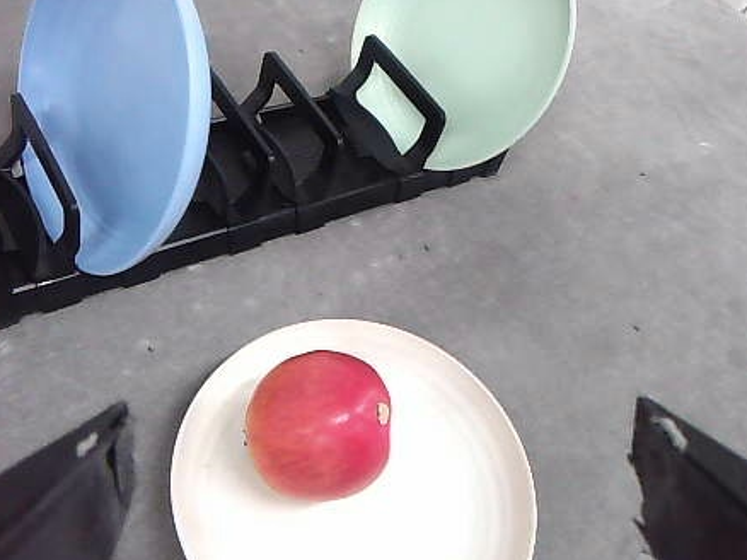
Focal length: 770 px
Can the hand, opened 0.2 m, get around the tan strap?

Can't see any tan strap.

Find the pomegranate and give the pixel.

(x=316, y=422)

